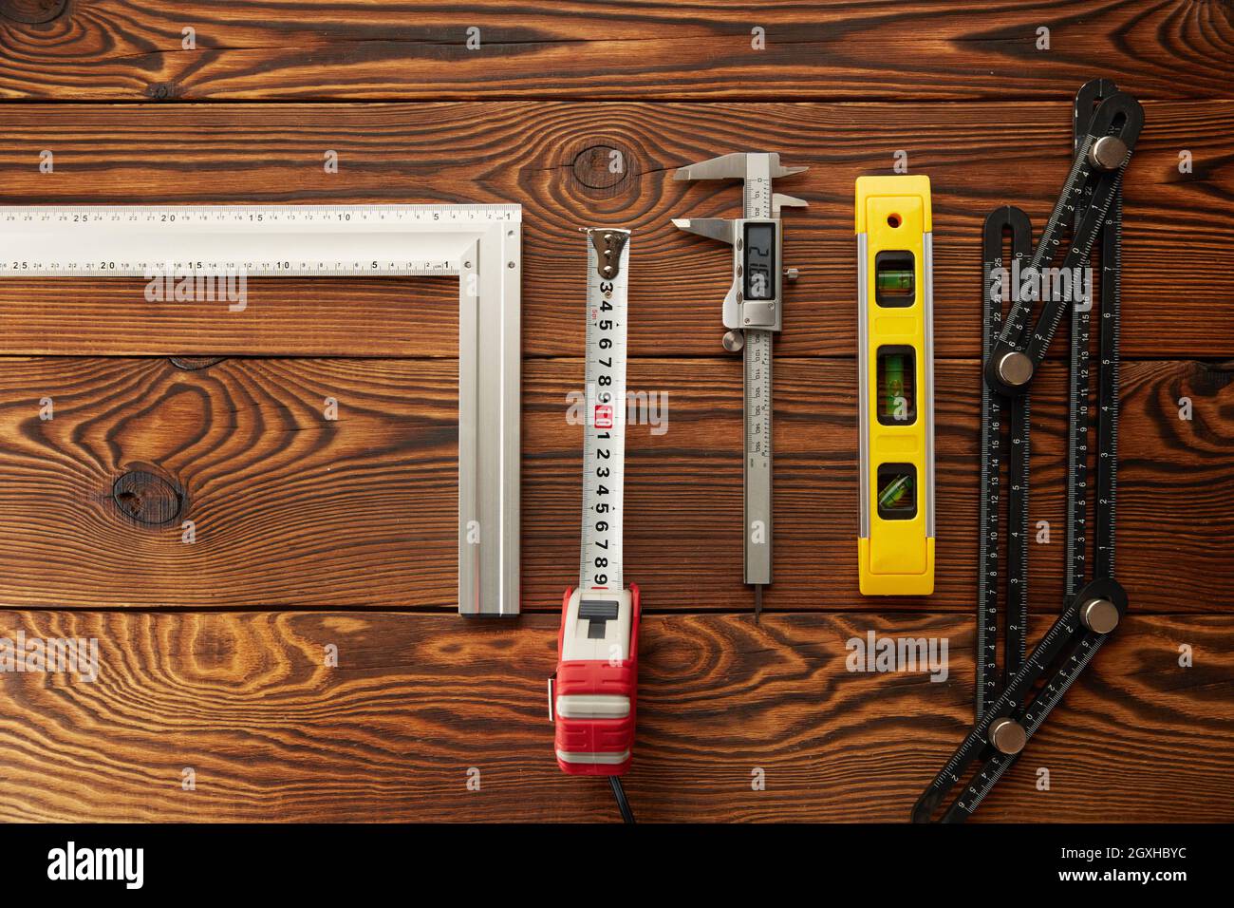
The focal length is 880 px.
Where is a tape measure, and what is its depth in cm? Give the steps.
Location: (599, 588)
Opposite edges: (608, 233), (624, 816)
Span in pixels = √((624 - 608)² + (816 - 233)²) = 583 px
Real span ≈ 31.9 cm
Distance = focal length · real span / span in pixels = 880 · 31.9 / 583 = 48.2 cm
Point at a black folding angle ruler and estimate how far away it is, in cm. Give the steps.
Location: (1011, 450)
Opposite edges: (962, 821), (1097, 79)
Span in pixels = √((1097 - 962)² + (821 - 79)²) = 754 px
Real span ≈ 42.8 cm
Distance = focal length · real span / span in pixels = 880 · 42.8 / 754 = 50.0 cm
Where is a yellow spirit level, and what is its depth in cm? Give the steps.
Location: (893, 387)
Opposite edges: (893, 179), (897, 595)
Span in pixels = √((897 - 893)² + (595 - 179)²) = 416 px
Real span ≈ 23.3 cm
Distance = focal length · real span / span in pixels = 880 · 23.3 / 416 = 49.3 cm
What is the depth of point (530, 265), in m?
0.511
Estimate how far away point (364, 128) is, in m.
0.512
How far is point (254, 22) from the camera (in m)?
0.514
